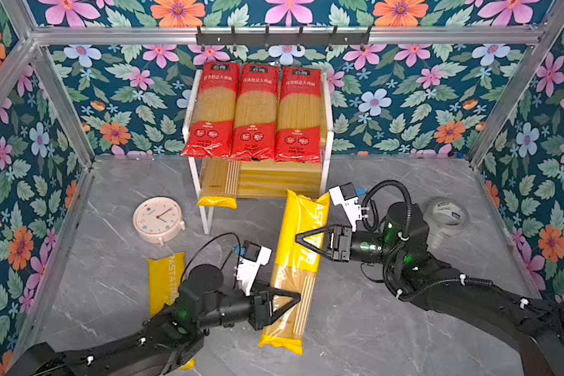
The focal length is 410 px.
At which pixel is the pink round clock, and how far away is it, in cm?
(158, 218), 105.8 cm
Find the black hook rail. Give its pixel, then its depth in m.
(233, 39), 0.936 m
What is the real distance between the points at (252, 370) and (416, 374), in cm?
34.0
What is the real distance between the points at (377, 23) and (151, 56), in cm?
55.3
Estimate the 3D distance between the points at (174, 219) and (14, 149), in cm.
40.2
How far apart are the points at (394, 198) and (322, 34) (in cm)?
48.9
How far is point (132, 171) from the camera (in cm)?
121.9
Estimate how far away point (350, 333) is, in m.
0.897
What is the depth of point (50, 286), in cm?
101.2
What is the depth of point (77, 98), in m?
1.106
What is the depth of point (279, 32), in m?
0.959
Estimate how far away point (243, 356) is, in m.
0.869
